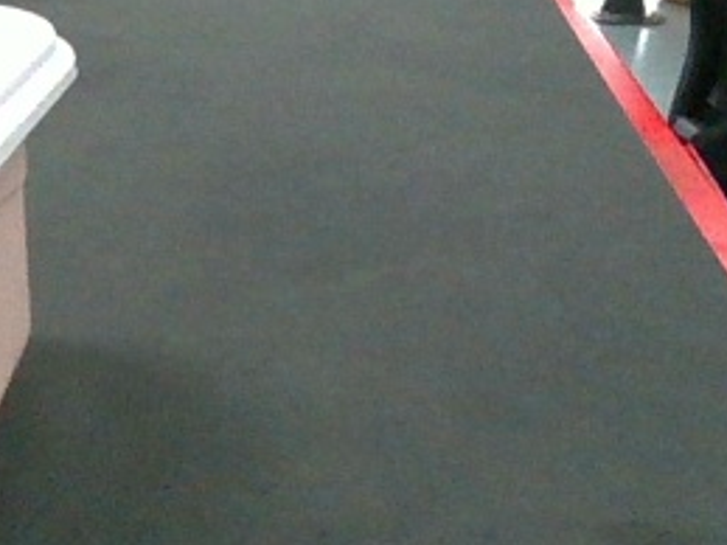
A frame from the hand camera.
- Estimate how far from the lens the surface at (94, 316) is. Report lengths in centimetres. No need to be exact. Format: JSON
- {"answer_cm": 60}
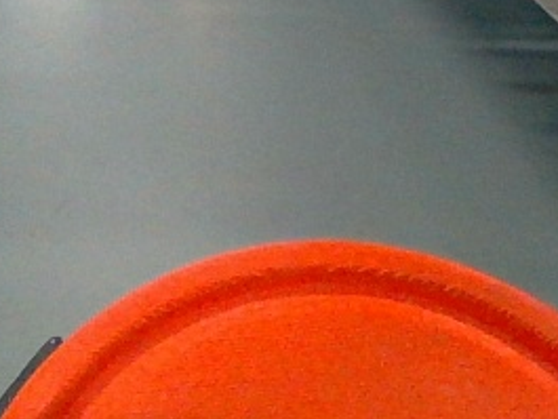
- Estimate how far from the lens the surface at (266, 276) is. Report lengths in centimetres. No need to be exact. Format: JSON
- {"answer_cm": 7}
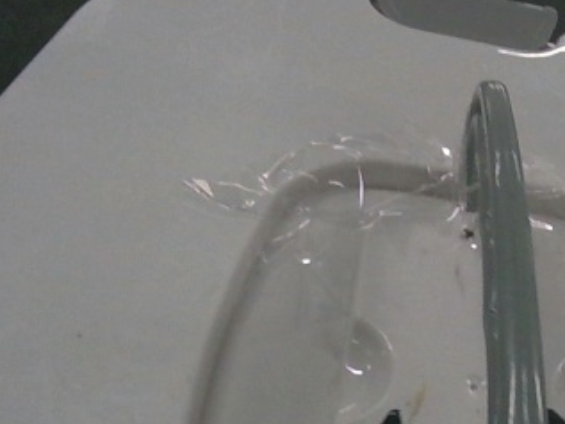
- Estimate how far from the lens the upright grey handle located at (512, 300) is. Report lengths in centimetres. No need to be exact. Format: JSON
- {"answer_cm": 9}
